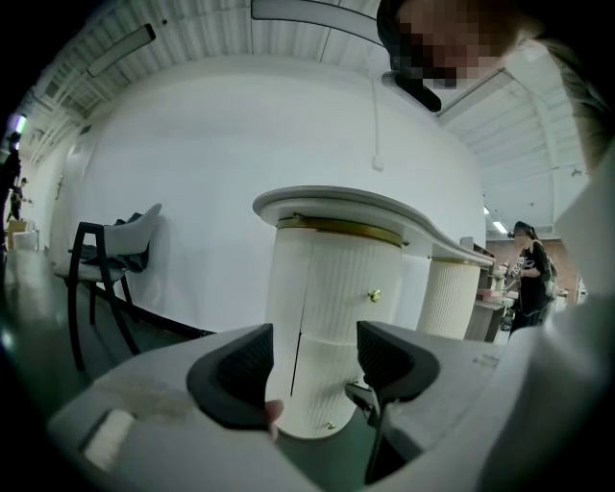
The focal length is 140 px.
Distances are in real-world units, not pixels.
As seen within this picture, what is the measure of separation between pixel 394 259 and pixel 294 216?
0.242m

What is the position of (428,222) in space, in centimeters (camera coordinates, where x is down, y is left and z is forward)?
(-5.2, -22.3, 23.4)

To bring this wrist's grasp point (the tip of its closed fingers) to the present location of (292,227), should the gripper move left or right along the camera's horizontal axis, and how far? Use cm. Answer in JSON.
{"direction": "left", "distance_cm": 5.2}

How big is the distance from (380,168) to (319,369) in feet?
3.694

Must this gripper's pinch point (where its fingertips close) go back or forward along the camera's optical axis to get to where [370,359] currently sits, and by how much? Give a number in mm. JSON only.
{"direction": "back", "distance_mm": 22}

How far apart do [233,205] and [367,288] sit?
77.7cm

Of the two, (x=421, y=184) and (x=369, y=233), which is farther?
(x=421, y=184)

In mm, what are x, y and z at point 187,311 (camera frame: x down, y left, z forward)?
(377, 749, 674)

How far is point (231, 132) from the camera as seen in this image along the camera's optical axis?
70.8cm

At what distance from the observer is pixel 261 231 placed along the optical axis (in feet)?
2.484

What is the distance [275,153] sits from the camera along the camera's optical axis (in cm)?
76.2

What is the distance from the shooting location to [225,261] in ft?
2.370

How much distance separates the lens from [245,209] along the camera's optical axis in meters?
0.739

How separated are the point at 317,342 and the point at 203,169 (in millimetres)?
1035

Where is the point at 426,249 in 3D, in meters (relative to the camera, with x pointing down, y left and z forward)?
(0.000, -0.398, 0.431)

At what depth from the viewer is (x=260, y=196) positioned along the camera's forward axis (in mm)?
273

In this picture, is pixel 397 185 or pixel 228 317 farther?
pixel 397 185

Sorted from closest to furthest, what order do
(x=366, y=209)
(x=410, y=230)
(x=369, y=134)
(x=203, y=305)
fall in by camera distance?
(x=366, y=209) → (x=410, y=230) → (x=203, y=305) → (x=369, y=134)

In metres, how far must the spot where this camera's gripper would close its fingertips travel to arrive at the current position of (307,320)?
0.198

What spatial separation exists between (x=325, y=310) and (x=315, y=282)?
61mm

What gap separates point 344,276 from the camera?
27.4 cm

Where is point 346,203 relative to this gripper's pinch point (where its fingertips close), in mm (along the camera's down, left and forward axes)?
(-123, -44, 101)

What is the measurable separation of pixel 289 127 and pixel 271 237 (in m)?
0.739

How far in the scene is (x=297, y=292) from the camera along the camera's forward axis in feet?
0.967

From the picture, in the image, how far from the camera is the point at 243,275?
2.431 feet

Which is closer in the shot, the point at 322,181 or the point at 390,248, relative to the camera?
the point at 390,248

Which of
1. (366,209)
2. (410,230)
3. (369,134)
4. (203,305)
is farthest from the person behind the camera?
(369,134)
